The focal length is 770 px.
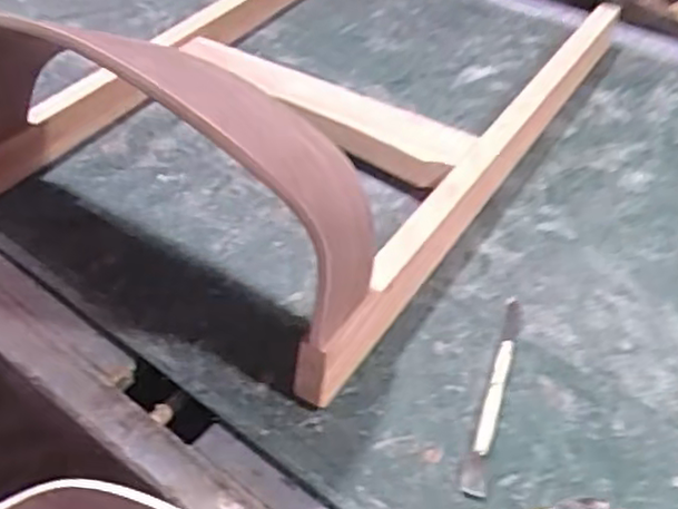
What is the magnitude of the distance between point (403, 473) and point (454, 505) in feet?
0.158

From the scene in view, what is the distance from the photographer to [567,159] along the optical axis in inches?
35.83

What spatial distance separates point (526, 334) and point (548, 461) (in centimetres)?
12.7

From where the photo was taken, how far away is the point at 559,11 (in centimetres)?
113.3

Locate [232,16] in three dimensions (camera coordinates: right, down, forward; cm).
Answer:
(-16.0, -35.6, 113.8)

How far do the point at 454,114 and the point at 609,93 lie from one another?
8.68 inches

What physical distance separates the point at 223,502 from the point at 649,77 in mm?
789

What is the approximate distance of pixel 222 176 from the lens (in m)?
0.904

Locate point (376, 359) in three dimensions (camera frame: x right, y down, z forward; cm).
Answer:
(3.5, 9.7, 72.3)

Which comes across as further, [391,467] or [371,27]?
[371,27]

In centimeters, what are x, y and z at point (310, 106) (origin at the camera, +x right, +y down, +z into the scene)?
(-3.4, -17.3, 89.5)

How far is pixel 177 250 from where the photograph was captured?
827 mm

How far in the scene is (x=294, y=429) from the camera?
67.0 centimetres

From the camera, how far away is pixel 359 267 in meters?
0.657

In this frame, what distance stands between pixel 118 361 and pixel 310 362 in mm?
193

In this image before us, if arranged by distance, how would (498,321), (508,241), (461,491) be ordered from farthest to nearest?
(508,241)
(498,321)
(461,491)

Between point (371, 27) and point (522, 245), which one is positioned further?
point (371, 27)

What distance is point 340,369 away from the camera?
2.212 feet

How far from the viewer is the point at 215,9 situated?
116.2cm

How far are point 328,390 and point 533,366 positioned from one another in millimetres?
191

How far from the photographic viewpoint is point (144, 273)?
0.798 metres

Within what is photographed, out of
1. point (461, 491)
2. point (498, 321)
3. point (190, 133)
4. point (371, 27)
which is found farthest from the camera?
point (371, 27)

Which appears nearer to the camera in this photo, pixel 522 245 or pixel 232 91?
pixel 232 91
